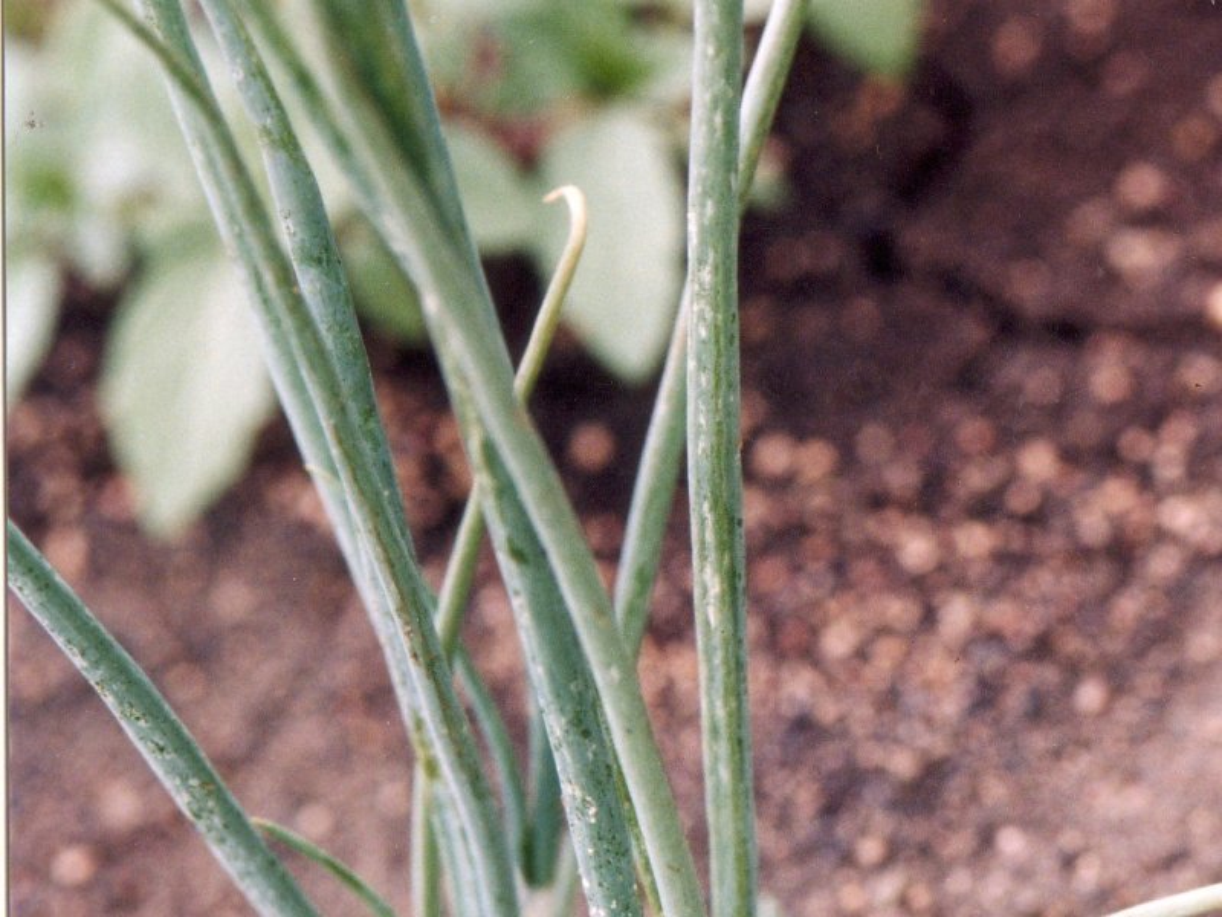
**How wide is the small pebble located at (1141, 254) from the gripper's point of view?**
12 mm, roughly.

**Tell me how far into the scene the small pebble located at (1141, 254) sits, measured from the camera.**
Approximately 392 mm.

